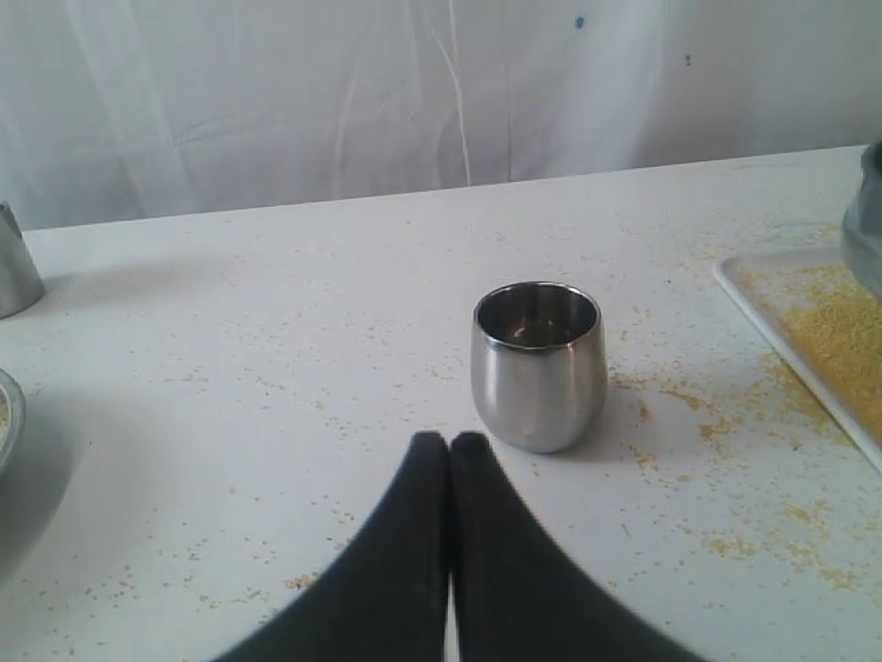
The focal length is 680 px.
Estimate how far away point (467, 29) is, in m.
0.71
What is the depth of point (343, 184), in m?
0.80
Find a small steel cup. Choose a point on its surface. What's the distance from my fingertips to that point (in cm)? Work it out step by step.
Where the fingertips would meet: pixel (448, 481), depth ≈ 12.0 cm
Small steel cup: pixel (538, 360), depth ≈ 33.2 cm
Ahead = object depth − fingertip depth = 33.2 − 12.0 = 21.2 cm
Right of the fingertips ≈ 4.7 cm
Down from the fingertips ≈ -0.2 cm
Distance = √(ahead² + right² + down²) = √(21.2² + 4.7² + (-0.2)²) = 21.7 cm
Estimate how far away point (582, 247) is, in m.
0.58
